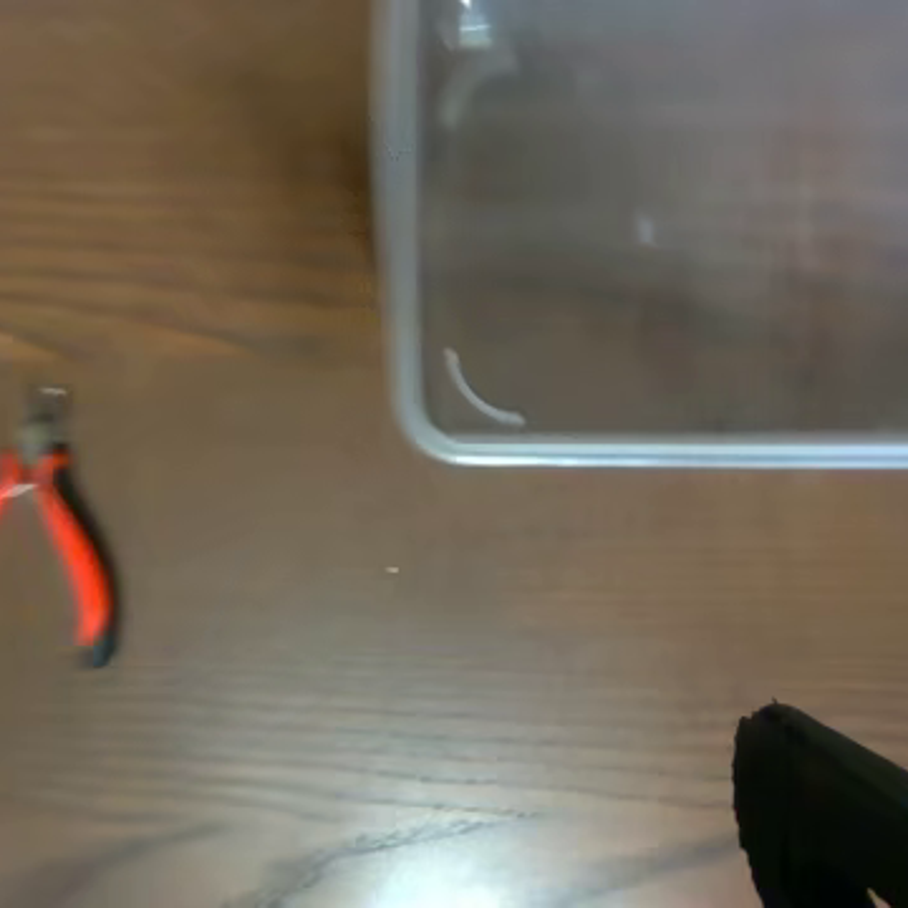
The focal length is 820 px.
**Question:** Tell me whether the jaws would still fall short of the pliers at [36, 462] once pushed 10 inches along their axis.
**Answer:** No

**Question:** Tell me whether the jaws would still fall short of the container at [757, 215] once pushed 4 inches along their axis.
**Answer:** Yes

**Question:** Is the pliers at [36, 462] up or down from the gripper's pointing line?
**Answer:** Go down.

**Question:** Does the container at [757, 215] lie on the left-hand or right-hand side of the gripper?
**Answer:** Right!

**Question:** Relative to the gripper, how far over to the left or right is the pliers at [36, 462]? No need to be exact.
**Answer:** About 12 centimetres left.

